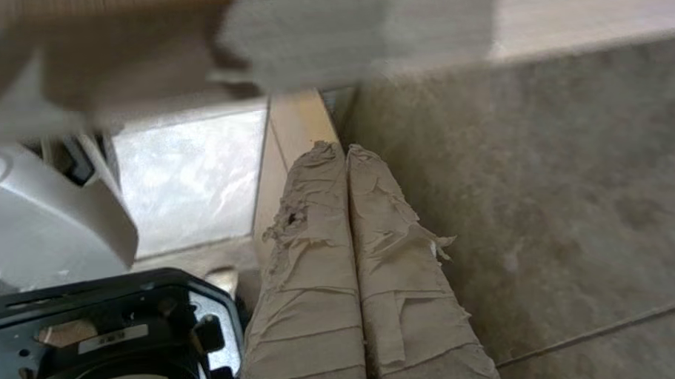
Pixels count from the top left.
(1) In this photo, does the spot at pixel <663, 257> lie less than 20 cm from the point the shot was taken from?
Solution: No.
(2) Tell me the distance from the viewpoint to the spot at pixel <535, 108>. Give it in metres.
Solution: 0.438 m.
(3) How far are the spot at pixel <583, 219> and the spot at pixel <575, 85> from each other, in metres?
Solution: 0.111 m.
